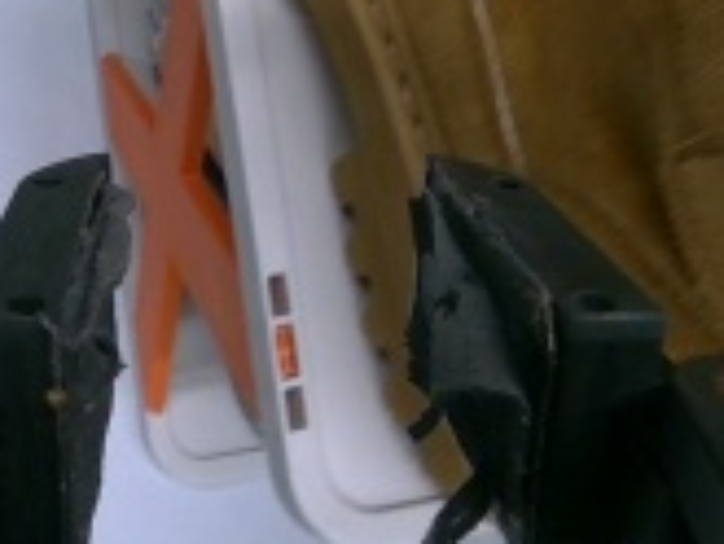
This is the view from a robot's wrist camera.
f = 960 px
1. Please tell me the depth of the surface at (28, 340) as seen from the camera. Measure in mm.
72 mm
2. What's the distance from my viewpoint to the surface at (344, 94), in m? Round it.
0.24 m
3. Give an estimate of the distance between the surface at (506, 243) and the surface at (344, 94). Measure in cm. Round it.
15 cm
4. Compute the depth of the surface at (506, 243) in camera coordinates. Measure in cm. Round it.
9 cm
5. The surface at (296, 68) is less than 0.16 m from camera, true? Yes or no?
no
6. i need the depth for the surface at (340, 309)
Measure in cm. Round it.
23 cm
